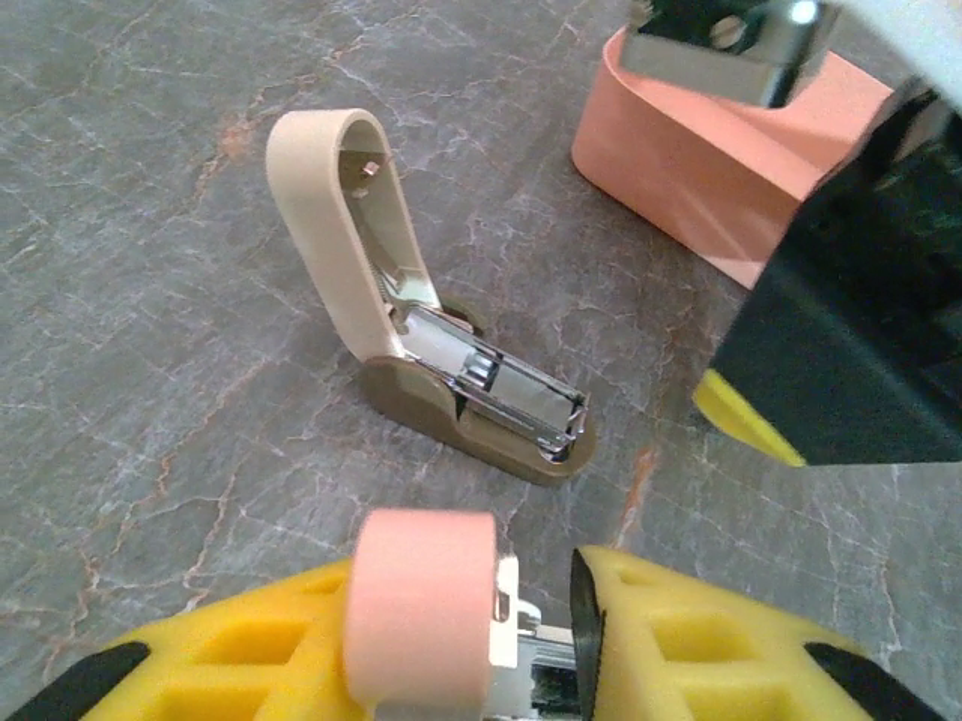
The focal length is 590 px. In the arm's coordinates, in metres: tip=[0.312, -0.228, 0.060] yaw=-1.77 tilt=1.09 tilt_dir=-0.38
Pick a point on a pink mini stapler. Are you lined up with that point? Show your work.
Pink mini stapler: pixel (421, 601)
Spot straight below the gripper: (414, 635)
Error right in the image ≈ -0.015 m
Error up in the image ≈ -0.010 m, ignoring height (the point only appears above the landing spot because of the viewpoint)
Image right, in the arm's axes = (cos(yaw), sin(yaw)) = (cos(-1.77), sin(-1.77)) = (-0.198, -0.980)
Image up, in the arm's axes = (-sin(yaw), cos(yaw)) = (0.980, -0.198)
Move = error right * image right + error up * image up = -0.015 * (-0.198, -0.980) + (-0.010) * (0.980, -0.198) = (-0.007, 0.017) m
Target = tip + move = (0.312, -0.228) + (-0.007, 0.017) = (0.305, -0.211) m
Distance to move = sqrt((-0.007)^2 + 0.017^2) = 0.018 m
Lined up (within 0.02 m)? 0.018 < 0.02, so yes
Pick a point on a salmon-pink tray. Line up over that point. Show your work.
Salmon-pink tray: pixel (708, 165)
Spot straight below the gripper: (414, 635)
Error right in the image ≈ 0.085 m
Error up in the image ≈ 0.146 m
Image right, in the arm's axes = (cos(yaw), sin(yaw)) = (cos(-1.77), sin(-1.77)) = (-0.198, -0.980)
Image up, in the arm's axes = (-sin(yaw), cos(yaw)) = (0.980, -0.198)
Move = error right * image right + error up * image up = 0.085 * (-0.198, -0.980) + 0.146 * (0.980, -0.198) = (0.126, -0.112) m
Target = tip + move = (0.312, -0.228) + (0.126, -0.112) = (0.438, -0.340) m
Distance to move = sqrt(0.126^2 + (-0.112)^2) = 0.169 m
Already lined up (within 0.02 m)? 0.169 >= 0.02, so no
